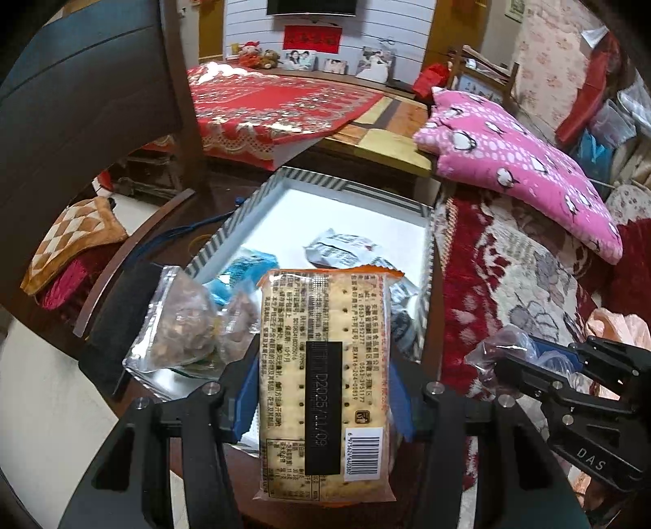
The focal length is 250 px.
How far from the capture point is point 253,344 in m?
0.101

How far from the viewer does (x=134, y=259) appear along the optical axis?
0.847 feet

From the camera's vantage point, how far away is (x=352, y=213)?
33.8 centimetres

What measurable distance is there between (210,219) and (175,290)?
16.6 centimetres

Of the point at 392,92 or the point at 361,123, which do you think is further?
the point at 392,92

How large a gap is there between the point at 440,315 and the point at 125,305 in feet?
1.162

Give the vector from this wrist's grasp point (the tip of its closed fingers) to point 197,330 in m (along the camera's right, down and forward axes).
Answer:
(-0.090, 0.005, 0.029)

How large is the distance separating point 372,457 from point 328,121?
0.640m

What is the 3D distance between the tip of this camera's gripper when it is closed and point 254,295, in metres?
0.106

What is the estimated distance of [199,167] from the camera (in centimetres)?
33.3

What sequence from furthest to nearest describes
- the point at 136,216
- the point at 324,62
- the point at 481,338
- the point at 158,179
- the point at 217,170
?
the point at 324,62, the point at 136,216, the point at 158,179, the point at 217,170, the point at 481,338

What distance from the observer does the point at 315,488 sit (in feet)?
0.239

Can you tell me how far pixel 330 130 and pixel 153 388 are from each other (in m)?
0.541

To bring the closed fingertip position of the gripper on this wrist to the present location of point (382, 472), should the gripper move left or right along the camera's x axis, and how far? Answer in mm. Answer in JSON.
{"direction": "right", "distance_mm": 24}

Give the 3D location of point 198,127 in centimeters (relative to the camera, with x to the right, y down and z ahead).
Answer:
(-18.2, -21.3, 28.3)

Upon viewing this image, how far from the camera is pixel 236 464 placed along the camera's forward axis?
0.149m

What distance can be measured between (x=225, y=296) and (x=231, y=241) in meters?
0.085

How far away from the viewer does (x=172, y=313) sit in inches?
6.31

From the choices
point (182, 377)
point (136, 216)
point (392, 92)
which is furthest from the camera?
point (392, 92)

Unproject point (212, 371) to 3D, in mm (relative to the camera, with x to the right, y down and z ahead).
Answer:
(-89, 78, 175)

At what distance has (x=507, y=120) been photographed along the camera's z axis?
0.390 m

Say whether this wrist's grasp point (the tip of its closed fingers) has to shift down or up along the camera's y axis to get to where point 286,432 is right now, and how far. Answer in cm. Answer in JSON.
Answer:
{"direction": "down", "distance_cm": 2.7}

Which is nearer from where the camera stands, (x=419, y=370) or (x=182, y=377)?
(x=419, y=370)

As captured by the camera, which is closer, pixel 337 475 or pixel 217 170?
pixel 337 475

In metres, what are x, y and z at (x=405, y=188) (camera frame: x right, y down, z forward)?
(0.183, -0.194, 0.521)

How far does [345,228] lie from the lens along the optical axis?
319 mm

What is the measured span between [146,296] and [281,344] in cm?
21.9
